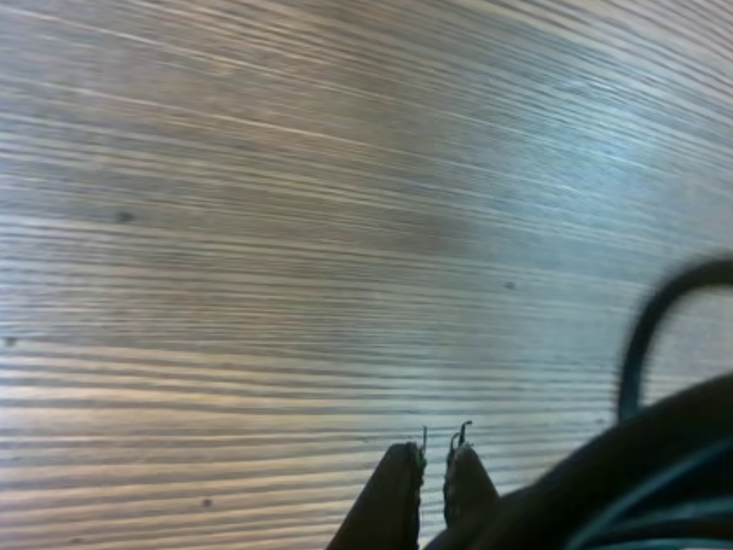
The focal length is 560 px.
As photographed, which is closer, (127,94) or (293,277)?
(127,94)

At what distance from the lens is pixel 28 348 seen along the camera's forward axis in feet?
0.559

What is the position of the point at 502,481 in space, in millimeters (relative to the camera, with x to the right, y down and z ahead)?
(65, 99, 263)

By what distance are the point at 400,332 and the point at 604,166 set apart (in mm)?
98

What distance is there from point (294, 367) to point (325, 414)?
0.084ft

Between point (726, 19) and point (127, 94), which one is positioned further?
point (726, 19)

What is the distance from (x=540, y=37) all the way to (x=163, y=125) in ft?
0.378

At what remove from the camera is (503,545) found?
6.0cm

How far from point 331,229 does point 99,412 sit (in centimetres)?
9.2

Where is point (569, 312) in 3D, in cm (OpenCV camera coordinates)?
(8.6, 1.6, 22.8)

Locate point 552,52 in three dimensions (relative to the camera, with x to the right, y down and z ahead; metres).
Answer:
(0.060, -0.072, 0.176)

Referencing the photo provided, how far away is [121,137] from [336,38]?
0.204 ft

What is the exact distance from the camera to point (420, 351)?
0.699 feet

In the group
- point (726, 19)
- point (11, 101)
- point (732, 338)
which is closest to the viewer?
point (11, 101)

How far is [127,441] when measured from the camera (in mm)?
193

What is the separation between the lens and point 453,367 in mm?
222

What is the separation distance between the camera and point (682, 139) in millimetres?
206

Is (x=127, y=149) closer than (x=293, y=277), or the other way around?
(x=127, y=149)

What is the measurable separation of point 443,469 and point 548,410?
55 mm

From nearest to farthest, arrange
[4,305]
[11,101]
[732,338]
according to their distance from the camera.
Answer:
[11,101], [4,305], [732,338]

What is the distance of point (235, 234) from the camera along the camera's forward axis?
17.3 cm

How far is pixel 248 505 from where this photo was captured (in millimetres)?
221

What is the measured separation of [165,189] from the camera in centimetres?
16.2
